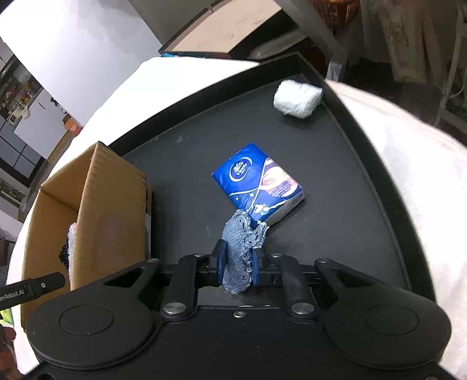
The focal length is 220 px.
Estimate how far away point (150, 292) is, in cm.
7.1
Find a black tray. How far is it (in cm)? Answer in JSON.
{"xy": [352, 219], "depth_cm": 15.3}
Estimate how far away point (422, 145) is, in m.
0.145
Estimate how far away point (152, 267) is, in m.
0.083
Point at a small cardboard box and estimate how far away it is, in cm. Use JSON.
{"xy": [99, 191], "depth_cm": 15.4}
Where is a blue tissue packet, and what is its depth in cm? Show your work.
Location: (258, 186)
Edges: (236, 205), (279, 166)
Span in the image = sqrt((279 - 236)^2 + (205 - 166)^2) = 58 px
Actual span: about 4.8 cm
Depth = focal length * actual span / span in the image = 220 * 4.8 / 58 = 18.2 cm
